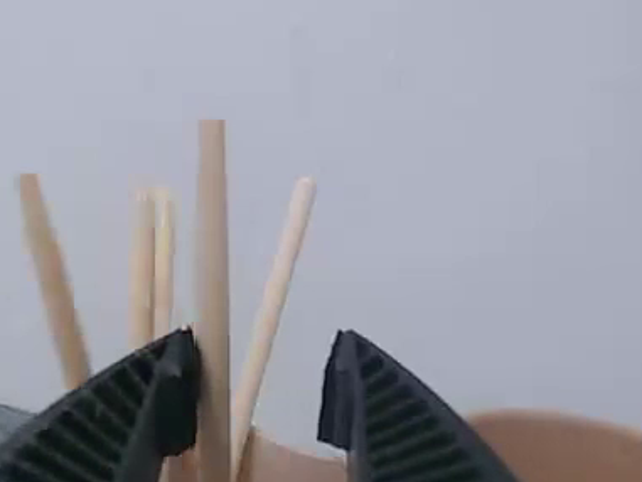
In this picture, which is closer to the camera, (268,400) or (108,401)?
(108,401)

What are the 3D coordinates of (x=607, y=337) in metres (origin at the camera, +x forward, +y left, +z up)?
(0.379, -0.135, -0.045)

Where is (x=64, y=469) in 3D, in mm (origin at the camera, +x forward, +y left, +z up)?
(91, 31, -27)

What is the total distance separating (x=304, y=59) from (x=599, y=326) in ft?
0.64

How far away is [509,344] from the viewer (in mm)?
393

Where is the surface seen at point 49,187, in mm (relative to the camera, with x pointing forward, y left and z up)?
(436, 160, 31)

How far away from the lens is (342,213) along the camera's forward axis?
0.40 metres

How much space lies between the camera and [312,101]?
393 mm

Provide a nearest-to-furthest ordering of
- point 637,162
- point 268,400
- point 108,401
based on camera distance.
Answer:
1. point 108,401
2. point 637,162
3. point 268,400

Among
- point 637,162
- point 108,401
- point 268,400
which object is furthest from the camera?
point 268,400

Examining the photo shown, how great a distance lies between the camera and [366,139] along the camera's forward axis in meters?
0.39

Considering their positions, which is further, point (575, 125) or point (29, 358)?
point (29, 358)

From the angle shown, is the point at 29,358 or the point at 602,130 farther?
the point at 29,358

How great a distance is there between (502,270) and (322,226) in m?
0.09

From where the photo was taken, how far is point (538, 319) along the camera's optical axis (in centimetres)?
38.7

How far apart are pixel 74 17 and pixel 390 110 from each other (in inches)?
7.29

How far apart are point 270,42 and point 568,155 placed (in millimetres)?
157

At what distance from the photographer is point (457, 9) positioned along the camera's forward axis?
1.194 ft

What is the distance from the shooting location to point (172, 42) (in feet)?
1.33

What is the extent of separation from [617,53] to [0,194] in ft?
1.13

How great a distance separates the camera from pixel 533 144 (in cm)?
36.8

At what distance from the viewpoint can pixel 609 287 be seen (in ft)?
1.23
